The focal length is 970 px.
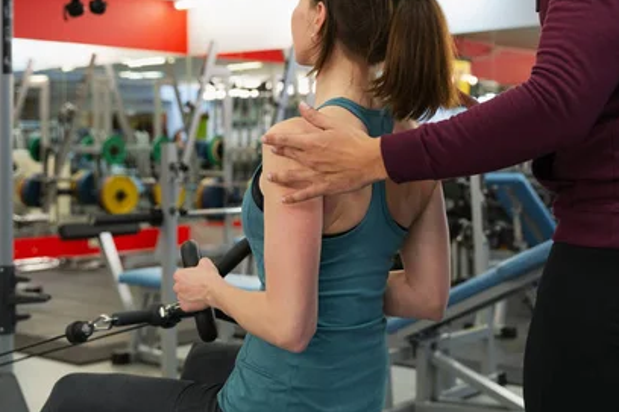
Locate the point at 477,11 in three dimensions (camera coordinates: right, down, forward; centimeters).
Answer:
(156, -181, 892)

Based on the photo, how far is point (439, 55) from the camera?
137cm

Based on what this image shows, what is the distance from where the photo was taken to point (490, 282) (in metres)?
3.27

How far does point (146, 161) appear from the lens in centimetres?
976

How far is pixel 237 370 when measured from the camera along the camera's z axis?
1.43 meters

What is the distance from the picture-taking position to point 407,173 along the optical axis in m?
1.04

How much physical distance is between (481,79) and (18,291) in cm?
628

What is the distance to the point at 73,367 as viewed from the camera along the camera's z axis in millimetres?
4653

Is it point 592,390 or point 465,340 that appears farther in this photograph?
point 465,340

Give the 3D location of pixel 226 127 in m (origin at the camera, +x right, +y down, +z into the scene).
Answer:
(-0.74, -0.70, 8.62)

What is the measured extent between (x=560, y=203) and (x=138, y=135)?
8.90 m

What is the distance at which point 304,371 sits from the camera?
136cm

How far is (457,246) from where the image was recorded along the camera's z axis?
6271 millimetres

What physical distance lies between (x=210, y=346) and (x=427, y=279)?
45cm

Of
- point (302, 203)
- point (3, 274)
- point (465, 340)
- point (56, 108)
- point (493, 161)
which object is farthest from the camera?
point (56, 108)

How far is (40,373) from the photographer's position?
451 centimetres

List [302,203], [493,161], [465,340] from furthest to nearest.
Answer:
[465,340], [302,203], [493,161]

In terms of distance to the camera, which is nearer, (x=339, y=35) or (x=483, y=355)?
(x=339, y=35)

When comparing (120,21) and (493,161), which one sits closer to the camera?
(493,161)

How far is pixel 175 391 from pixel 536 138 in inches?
30.1

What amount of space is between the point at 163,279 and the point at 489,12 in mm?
5736

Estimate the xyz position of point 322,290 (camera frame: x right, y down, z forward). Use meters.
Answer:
(0.02, 0.12, 1.36)

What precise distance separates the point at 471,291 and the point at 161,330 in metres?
1.71
